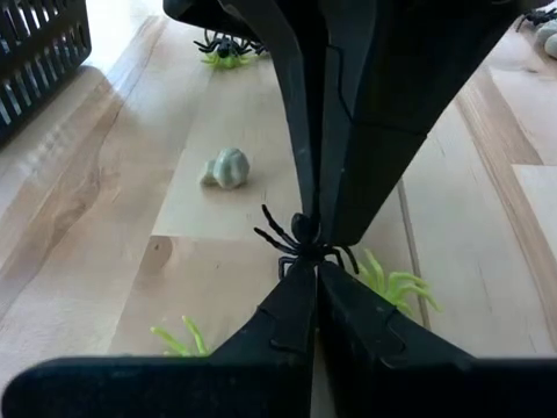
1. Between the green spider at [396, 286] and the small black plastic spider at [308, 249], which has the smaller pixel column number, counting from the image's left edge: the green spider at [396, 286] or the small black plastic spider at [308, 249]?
the small black plastic spider
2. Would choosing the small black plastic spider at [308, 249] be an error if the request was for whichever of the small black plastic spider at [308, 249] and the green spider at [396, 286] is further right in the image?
yes
